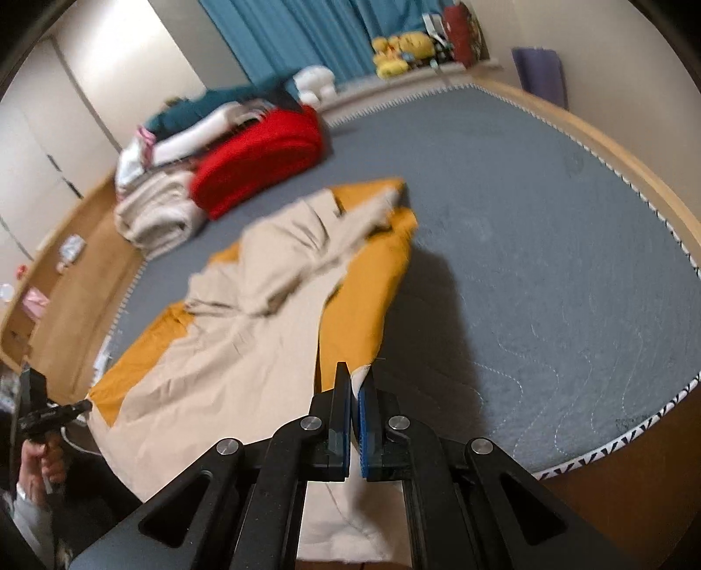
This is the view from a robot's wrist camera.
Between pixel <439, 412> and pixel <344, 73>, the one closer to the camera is pixel <439, 412>.
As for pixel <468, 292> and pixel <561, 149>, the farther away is pixel <561, 149>.
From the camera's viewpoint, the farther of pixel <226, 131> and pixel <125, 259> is pixel <125, 259>.
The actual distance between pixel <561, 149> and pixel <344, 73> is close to 162.8 centimetres.
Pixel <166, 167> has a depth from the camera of 89.3 centimetres.
